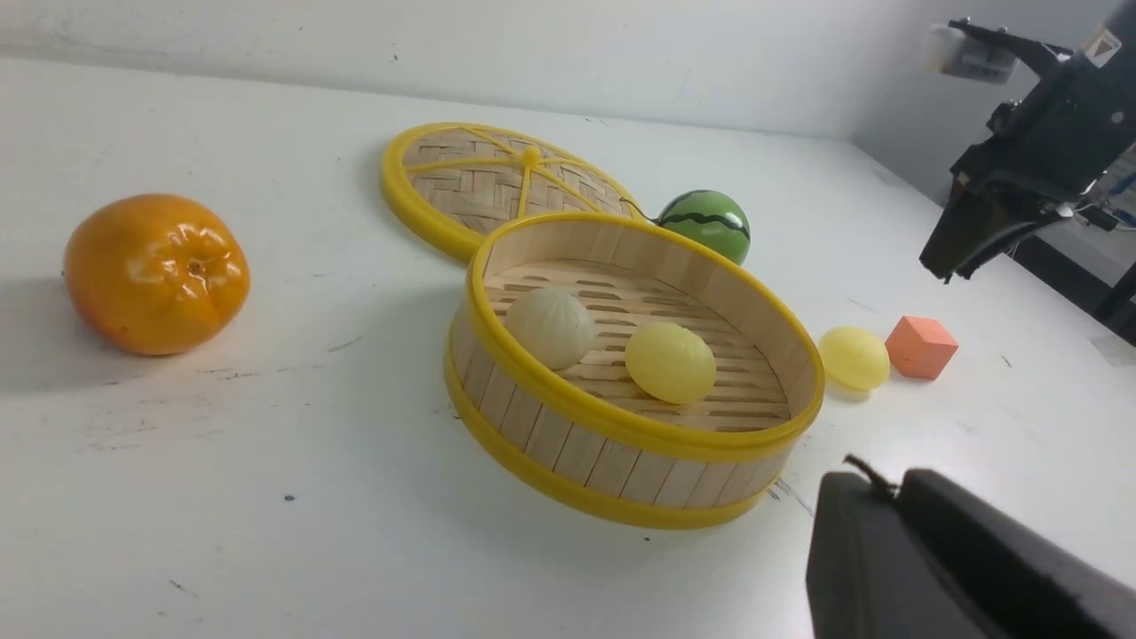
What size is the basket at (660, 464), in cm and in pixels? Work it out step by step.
Physical span: about 19.8 cm
Edge pixels: (466, 283), (785, 458)
Span in the image = sqrt((785 - 466)^2 + (458 - 283)^2) = 364 px
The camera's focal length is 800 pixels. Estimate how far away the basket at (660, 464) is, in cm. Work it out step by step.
Distance = focal length * physical span / span in the image = 800 * 19.8 / 364 = 43.5 cm
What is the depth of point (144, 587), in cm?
31.2
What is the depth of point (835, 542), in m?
0.106
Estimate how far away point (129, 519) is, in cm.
33.3
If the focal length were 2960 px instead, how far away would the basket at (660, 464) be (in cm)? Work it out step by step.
Distance = focal length * physical span / span in the image = 2960 * 19.8 / 364 = 161.0 cm
